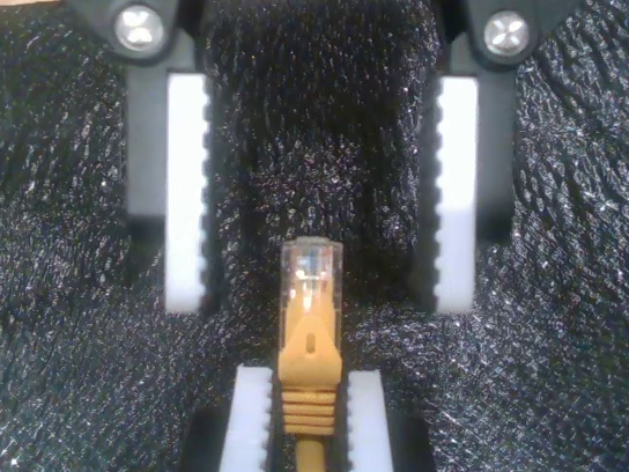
**Camera distance of the point at column 73, row 303? Roughly is fine.**
The depth is 43 centimeters.

**Camera-to-point at column 622, row 144 range? Roughly is fine.**
42 centimeters, roughly.

**depth from camera for the point at column 505, row 304
Roughly is fine.**
Close to 41 centimeters.

**What depth does the camera see the point at column 259, row 117 at? Roughly is fine.**
It's 44 centimeters away.

**camera to the point at column 343, row 182 distance pls
Roughly is fine.**
About 43 centimeters.

